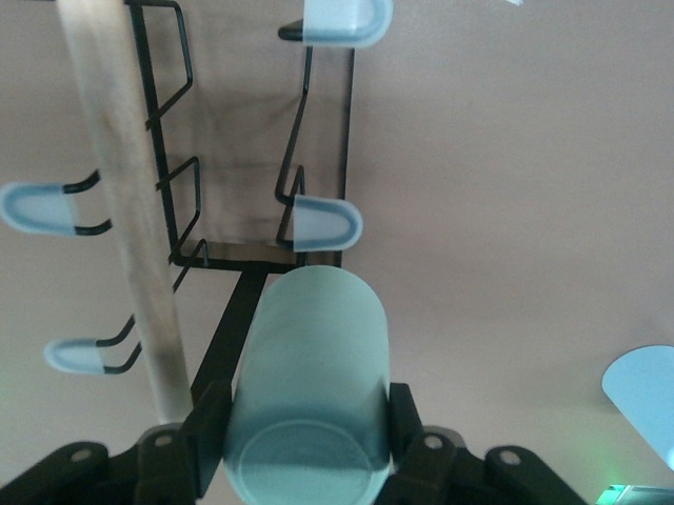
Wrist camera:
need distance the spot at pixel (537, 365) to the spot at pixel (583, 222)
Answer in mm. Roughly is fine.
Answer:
147 millimeters
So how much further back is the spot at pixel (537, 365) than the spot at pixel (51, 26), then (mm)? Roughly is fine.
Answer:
129 millimeters
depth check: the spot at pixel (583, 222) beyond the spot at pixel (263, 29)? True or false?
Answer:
true
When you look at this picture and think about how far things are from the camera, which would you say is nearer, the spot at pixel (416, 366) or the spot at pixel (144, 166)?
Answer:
the spot at pixel (144, 166)
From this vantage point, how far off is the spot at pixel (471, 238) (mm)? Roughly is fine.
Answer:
312 millimeters
